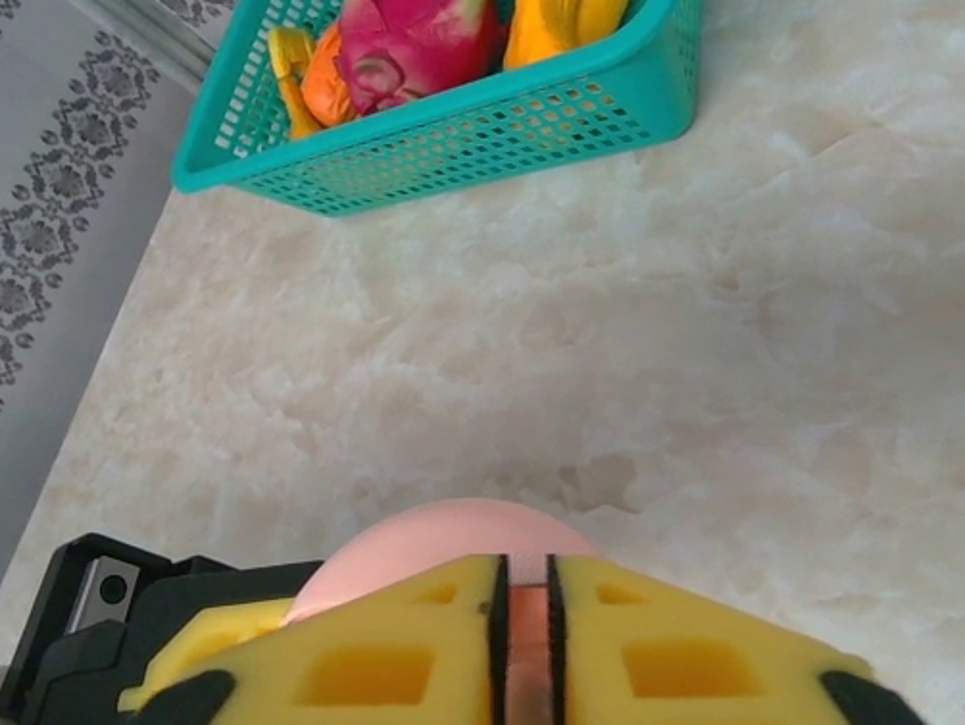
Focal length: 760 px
The horizontal offset in the image from the tool tip to the pink dragon fruit is 6.0 centimeters to the left.
In the gripper's forward direction, the gap from the tips to the pink dragon fruit measures 39.9 centimeters.
Relative to where the jaws point in the wrist view, the pink dragon fruit is 2.9 centimeters up.
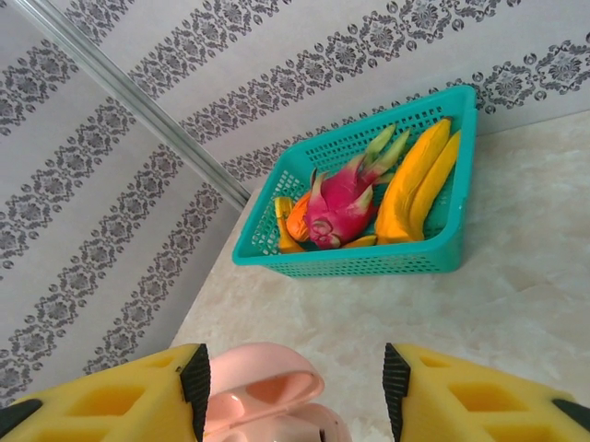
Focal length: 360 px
The horizontal offset in the image from the tool tip to the pink dragon fruit is 6.6 centimeters to the right.
In the gripper's forward direction, the gap from the tips to the pink dragon fruit measures 40.3 centimeters.
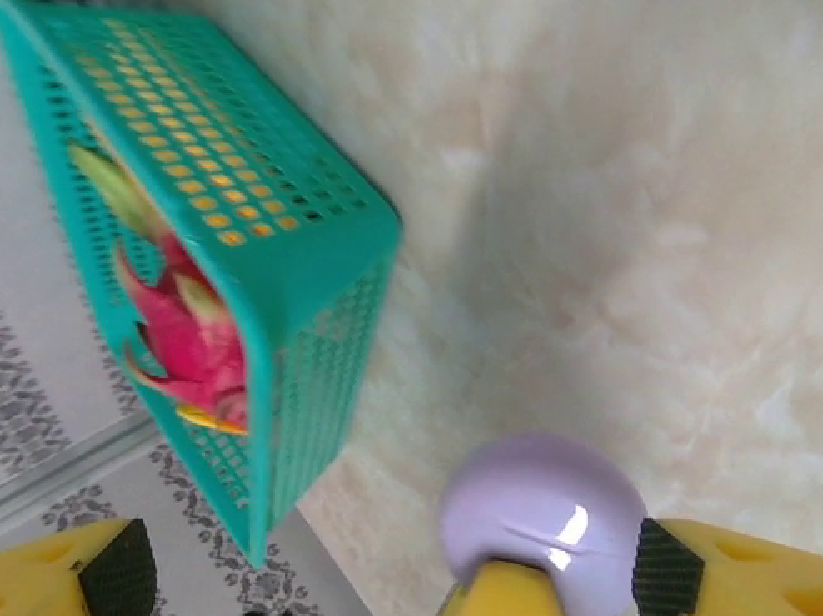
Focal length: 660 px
The horizontal offset in the image from the tool tip to the teal basket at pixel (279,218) is 4.7 centimeters to the left.
In the gripper's forward direction, the gap from the tips to the teal basket measures 19.6 centimeters.
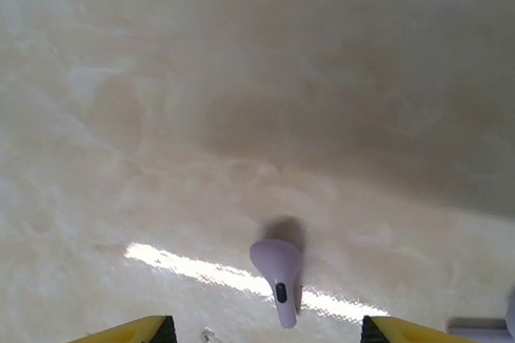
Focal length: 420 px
The horizontal offset in the image from the tool tip to the pale purple earbud at pixel (277,259) is 0.3 centimeters to the right.
In the gripper's forward direction, the gap from the tips to the pale purple earbud at pixel (277,259) measures 3.6 centimeters.
